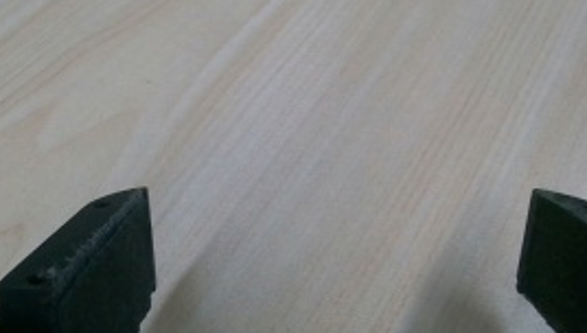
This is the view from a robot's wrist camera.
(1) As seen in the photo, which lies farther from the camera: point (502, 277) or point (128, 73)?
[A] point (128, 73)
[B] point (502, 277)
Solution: A
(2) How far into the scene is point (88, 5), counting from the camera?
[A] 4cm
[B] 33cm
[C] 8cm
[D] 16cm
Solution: D
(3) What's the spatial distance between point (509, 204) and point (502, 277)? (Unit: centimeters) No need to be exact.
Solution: 2cm.
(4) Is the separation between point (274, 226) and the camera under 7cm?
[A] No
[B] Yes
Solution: A
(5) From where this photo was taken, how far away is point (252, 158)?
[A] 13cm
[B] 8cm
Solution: A
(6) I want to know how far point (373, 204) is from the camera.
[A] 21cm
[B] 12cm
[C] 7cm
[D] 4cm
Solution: B
